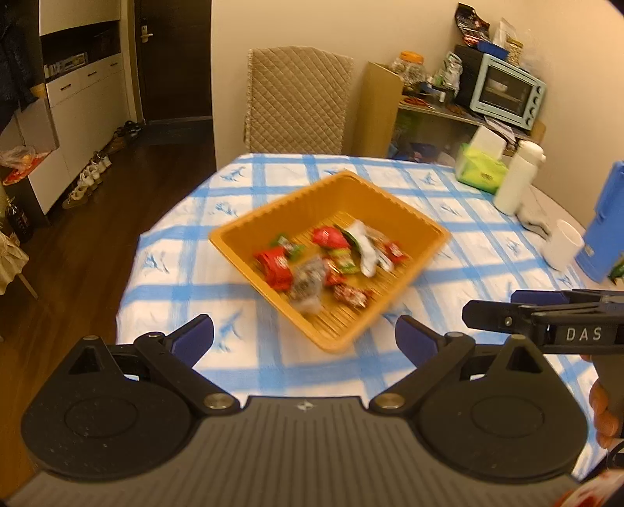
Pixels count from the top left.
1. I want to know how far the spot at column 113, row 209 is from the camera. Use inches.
Around 63 in.
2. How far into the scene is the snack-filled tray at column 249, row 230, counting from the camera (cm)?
It's about 38 cm away.
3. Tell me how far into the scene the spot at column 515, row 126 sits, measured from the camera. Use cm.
112 cm.
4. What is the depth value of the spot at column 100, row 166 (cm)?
It's 184 cm away.
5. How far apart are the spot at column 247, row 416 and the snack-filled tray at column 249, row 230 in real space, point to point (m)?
Best guess: 0.34 m.
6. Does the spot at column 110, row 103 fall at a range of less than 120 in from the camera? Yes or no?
Yes.
